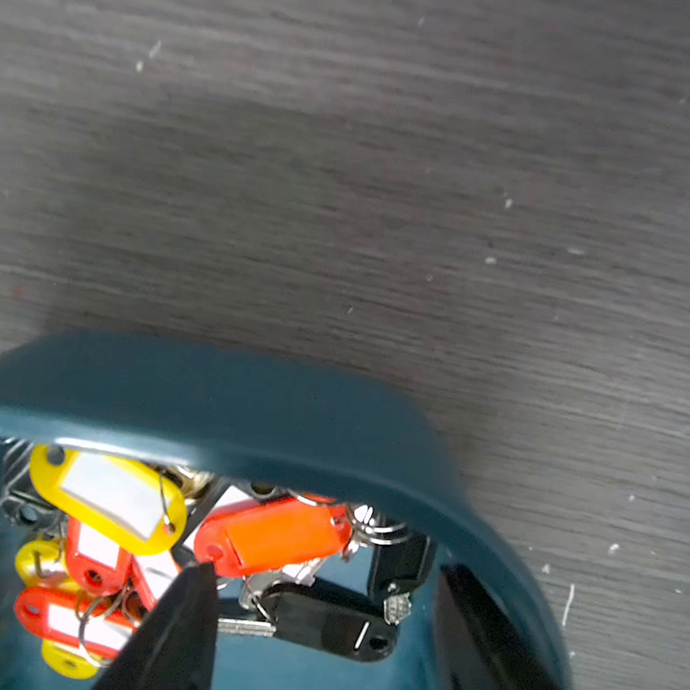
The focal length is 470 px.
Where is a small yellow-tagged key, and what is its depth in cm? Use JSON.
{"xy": [113, 494], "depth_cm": 13.3}
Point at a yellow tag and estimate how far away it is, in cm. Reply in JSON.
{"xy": [61, 658], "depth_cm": 16.5}
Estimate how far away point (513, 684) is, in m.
0.06
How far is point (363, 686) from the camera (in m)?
0.17
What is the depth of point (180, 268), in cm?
13.4
